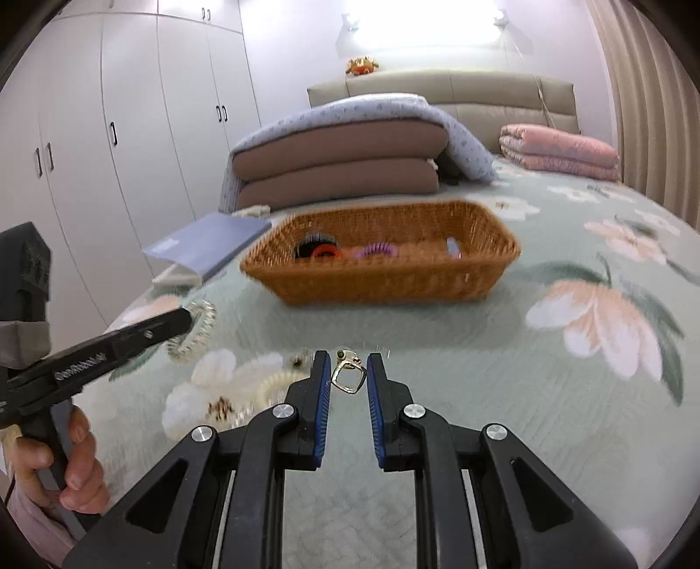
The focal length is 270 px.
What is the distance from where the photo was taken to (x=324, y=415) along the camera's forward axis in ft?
0.275

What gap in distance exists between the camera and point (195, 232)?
1.702 ft

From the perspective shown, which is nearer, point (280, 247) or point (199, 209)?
point (280, 247)

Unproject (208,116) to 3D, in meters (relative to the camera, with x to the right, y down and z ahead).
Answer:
(-0.899, -1.120, 1.283)

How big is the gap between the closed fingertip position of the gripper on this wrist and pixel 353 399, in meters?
0.073

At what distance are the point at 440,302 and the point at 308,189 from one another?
22.66 inches

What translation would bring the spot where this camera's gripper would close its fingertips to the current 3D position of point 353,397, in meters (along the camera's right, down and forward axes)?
(0.002, 0.042, 0.059)

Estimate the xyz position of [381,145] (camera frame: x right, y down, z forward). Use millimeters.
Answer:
(86, -386, 636)

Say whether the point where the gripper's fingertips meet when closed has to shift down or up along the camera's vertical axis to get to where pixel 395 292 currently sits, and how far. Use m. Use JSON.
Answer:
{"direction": "up", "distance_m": 0.036}

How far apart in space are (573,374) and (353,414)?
0.180 meters

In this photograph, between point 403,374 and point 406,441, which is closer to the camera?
point 406,441

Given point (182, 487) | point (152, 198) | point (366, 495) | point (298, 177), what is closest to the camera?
point (182, 487)

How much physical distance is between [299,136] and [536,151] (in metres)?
1.040

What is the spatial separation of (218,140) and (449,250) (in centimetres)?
176.0

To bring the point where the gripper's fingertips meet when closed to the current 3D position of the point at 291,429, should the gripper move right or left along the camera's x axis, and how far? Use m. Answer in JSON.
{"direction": "left", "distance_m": 0.019}

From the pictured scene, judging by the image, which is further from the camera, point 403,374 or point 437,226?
point 437,226

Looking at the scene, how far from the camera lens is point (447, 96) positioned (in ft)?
4.199

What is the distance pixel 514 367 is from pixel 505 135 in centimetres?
156.5

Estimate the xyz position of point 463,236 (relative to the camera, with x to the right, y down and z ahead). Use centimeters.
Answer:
(16.2, -7.8, 35.2)

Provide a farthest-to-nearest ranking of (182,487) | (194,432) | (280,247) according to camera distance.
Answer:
(280,247) → (194,432) → (182,487)

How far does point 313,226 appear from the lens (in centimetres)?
40.7

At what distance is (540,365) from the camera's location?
0.171 m

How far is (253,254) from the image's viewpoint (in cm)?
29.5

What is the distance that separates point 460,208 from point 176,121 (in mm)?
1569

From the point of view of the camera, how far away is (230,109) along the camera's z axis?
145.5cm

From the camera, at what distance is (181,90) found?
1012 mm

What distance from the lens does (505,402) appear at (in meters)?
0.156
